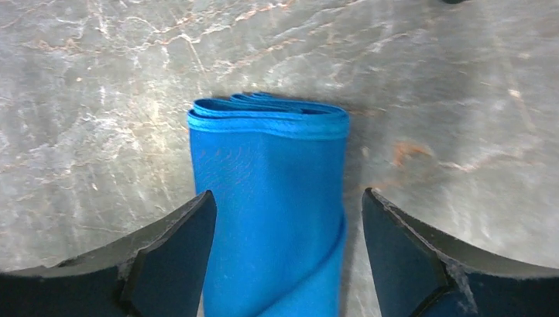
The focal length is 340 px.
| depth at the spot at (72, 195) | 252 millimeters. |
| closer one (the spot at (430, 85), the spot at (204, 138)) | The spot at (430, 85). |
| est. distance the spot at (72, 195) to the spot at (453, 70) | 264 millimeters. |
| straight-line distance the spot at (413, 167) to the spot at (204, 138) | 115 millimeters. |
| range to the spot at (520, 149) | 153 millimeters. |
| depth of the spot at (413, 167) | 170 millimeters. |
